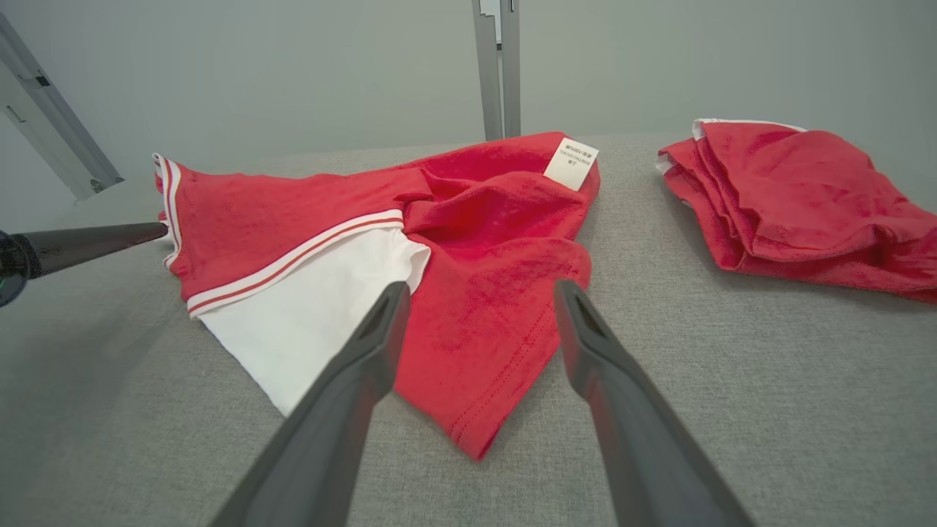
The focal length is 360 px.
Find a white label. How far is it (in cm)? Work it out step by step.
Location: (574, 158)
Edges: (560, 183), (582, 143)
Apparent size = sqrt((582 - 560)^2 + (183 - 143)^2) = 46 px
Actual size ≈ 3.0 cm
Distance from the camera = focal length * actual size / apparent size = 360 * 3.0 / 46 = 23.5 cm
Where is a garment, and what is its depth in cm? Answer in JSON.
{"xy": [808, 218], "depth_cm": 22.7}
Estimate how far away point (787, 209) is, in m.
0.23
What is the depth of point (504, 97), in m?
0.71
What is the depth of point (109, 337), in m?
0.26
